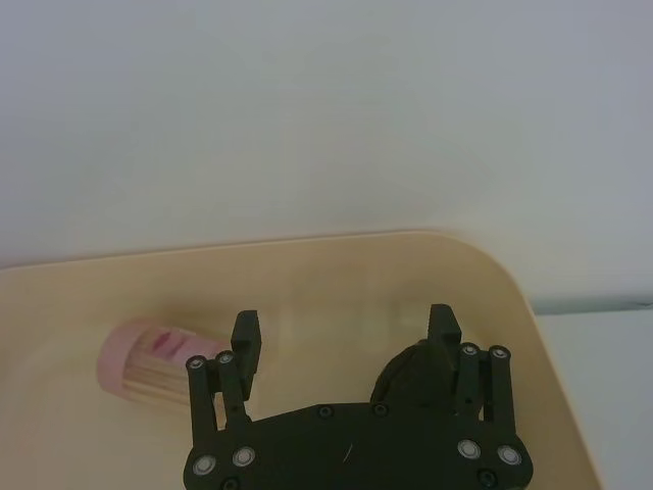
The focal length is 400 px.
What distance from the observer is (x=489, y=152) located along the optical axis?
0.217 meters

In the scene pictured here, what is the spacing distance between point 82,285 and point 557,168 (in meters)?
0.305

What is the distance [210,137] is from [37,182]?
0.110 m

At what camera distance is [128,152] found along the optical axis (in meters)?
0.215

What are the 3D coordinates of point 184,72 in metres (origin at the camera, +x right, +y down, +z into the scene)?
(-0.066, -0.079, 0.182)

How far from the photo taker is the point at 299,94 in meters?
0.191

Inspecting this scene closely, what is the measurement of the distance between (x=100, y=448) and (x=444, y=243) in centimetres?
25.1

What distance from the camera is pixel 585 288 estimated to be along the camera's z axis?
31.1 centimetres

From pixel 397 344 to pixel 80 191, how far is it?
0.730 ft

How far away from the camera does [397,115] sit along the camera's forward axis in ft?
0.655

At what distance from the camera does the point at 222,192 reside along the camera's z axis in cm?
23.8

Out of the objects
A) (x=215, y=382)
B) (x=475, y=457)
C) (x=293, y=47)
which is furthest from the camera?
(x=293, y=47)

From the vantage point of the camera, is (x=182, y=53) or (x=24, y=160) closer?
(x=182, y=53)

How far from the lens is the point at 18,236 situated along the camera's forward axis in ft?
0.859

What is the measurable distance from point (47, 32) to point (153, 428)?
22.7 cm

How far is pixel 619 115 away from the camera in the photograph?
0.654 ft

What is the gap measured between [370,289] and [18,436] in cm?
25.1

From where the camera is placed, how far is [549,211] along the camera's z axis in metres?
0.252

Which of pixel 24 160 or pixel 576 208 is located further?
pixel 576 208

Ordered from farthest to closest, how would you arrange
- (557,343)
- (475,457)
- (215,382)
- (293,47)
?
(557,343), (293,47), (215,382), (475,457)

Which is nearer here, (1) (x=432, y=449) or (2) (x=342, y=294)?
(1) (x=432, y=449)

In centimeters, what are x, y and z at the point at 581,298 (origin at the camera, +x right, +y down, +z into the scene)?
(19.7, 4.2, 30.9)

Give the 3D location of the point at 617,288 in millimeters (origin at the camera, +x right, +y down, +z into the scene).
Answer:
(225, 34, 309)
